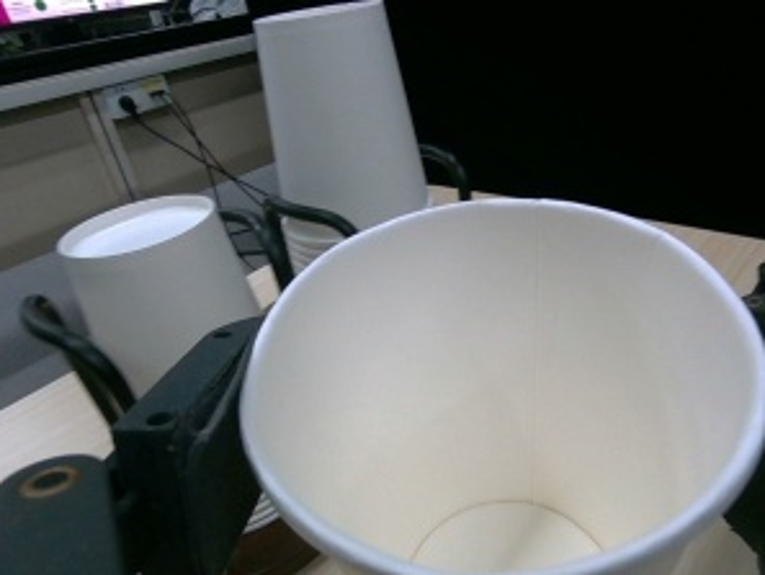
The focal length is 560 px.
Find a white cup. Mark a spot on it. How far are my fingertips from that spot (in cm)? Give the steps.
Where the fingertips would meet: pixel (478, 347), depth ≈ 11.4 cm
White cup: pixel (150, 261), depth ≈ 18.3 cm
Ahead = object depth − fingertip depth = 18.3 − 11.4 = 6.9 cm
Right of the fingertips ≈ -10.1 cm
Down from the fingertips ≈ -2.3 cm
Straight-line distance = √(ahead² + right² + down²) = √(6.9² + (-10.1)² + (-2.3)²) = 12.4 cm
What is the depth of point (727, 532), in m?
0.228
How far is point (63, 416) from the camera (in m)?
0.345
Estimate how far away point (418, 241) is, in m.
0.097
